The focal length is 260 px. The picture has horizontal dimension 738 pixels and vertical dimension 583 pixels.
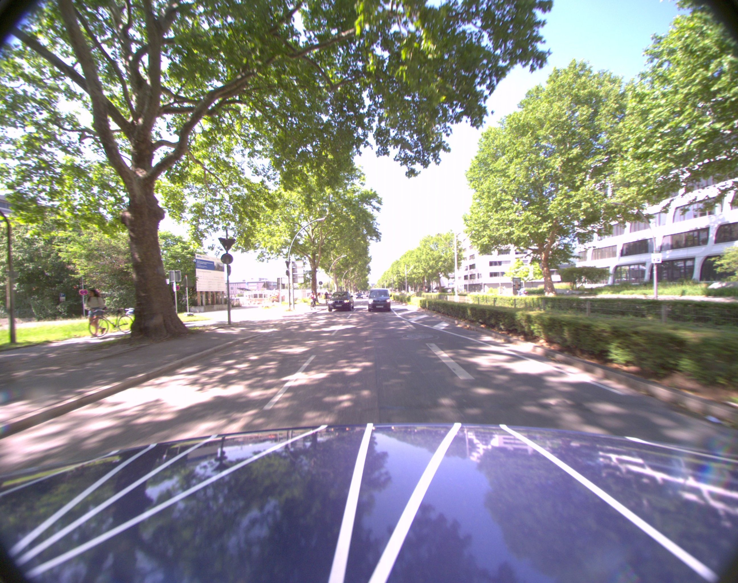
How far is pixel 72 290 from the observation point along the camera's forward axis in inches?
1113

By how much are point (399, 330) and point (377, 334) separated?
1.31m

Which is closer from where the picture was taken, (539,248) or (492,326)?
(492,326)

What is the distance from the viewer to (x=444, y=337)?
9.04 meters

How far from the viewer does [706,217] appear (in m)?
31.6

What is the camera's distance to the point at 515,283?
4201cm

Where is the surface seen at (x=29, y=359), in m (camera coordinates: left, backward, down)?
(8.90, -6.76, 1.70)

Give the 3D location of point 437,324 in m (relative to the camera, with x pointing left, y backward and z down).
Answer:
(-3.21, -12.49, 1.44)

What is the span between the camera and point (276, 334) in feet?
37.2

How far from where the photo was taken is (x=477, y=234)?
33291 millimetres

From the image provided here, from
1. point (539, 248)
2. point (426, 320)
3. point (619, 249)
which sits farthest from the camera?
point (619, 249)

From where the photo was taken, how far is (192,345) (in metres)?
8.36

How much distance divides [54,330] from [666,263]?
60.4 m

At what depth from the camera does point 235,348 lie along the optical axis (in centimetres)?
844

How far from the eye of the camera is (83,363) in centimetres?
628

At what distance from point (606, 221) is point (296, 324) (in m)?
36.6

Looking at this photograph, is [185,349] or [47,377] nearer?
[47,377]

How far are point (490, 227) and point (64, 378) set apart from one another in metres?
36.8

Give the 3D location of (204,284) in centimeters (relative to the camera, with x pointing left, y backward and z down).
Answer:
(1935, -3020, -116)

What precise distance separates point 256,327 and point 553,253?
37.3 metres

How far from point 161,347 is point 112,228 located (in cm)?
937

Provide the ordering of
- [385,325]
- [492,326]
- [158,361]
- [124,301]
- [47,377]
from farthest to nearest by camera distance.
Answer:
1. [124,301]
2. [385,325]
3. [492,326]
4. [158,361]
5. [47,377]

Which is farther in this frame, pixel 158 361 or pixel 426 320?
pixel 426 320
